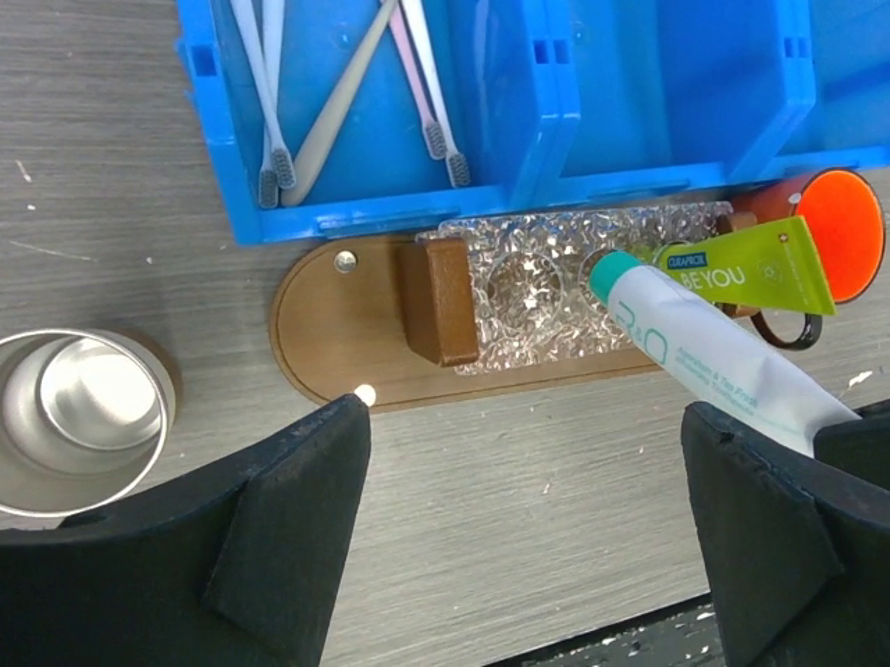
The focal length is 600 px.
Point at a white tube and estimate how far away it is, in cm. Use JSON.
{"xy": [723, 364], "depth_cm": 22.5}
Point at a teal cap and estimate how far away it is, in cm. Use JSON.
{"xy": [613, 264], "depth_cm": 28.5}
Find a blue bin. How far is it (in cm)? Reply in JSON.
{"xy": [622, 97], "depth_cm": 41.6}
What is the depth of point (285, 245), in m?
0.34
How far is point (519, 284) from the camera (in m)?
0.30
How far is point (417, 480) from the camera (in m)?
0.38
